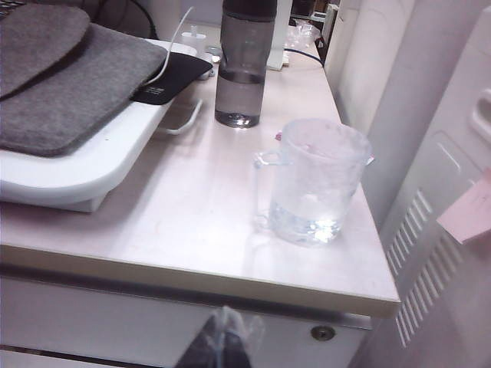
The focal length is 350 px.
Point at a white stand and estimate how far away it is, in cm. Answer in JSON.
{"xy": [84, 165], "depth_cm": 29.3}
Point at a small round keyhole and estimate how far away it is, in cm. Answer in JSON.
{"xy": [323, 333], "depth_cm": 34.8}
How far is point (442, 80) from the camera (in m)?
0.470
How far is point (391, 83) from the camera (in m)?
0.488
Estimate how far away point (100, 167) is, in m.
0.294
